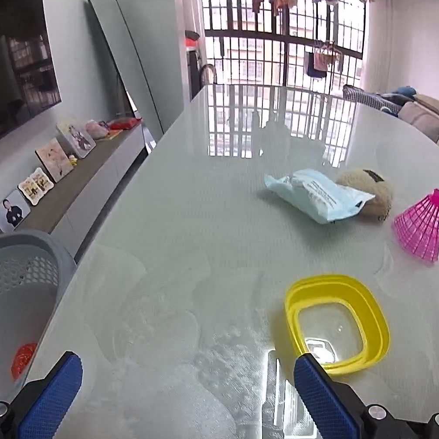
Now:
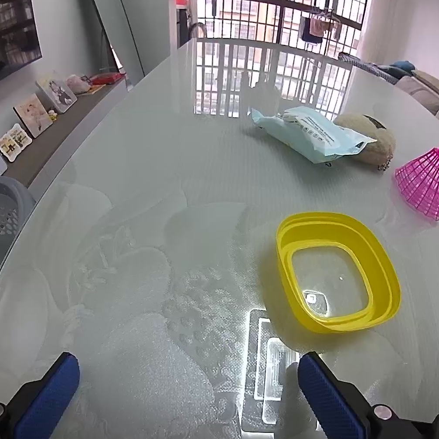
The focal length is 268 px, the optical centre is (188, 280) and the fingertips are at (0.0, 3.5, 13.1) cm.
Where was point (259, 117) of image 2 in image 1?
[271, 181]
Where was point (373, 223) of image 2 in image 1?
[371, 276]
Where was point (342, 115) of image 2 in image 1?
[345, 171]
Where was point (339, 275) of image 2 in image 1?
[338, 326]
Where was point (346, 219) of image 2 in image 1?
[346, 279]
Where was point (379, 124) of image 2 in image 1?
[378, 177]
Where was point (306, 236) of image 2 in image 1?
[311, 295]
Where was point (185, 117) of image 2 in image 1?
[201, 170]
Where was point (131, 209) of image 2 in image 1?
[164, 274]
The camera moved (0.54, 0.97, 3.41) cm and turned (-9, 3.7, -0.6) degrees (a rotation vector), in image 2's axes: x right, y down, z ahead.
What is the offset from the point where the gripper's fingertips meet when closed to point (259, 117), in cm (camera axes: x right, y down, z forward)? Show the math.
Match in image 1: (271, 181)
Lens distortion: too large to triangulate
Estimated depth ≈ 20.5 cm
Right of the camera ≈ 6.4 cm
Down from the camera ≈ -14.8 cm
From the fingertips = (right, down, depth) - fingertips = (6.4, -14.8, 20.5) - (0.0, 3.5, 13.1) = (6.4, -18.3, 7.4) cm
Between the fingers? no
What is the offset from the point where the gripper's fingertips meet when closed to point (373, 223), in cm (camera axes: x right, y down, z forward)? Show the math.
Match in image 1: (371, 276)
Lens distortion: noticeable, but triangulation still works here
Corrected for the turn = (371, 276) rotated by (9, -3.7, 0.6) degrees = (349, 236)
Parallax in x = 349 - 373 = -24 px
Pixels from centre = 349 - 188 = 161 px
Depth = (focal length * move right - pixels from centre * move ahead) / parallax = (268 * 0.54 - 161 * 3.41) / (-24) = (144.72 - 549.01) / (-24) = -404.29 / (-24) = 16.8 cm
Right of the camera ≈ 14.3 cm
Down from the camera ≈ -4.4 cm
From the fingertips = (right, down, depth) - fingertips = (14.3, -4.4, 16.8) - (0.0, 3.5, 13.1) = (14.3, -7.9, 3.7) cm
Between the fingers? no
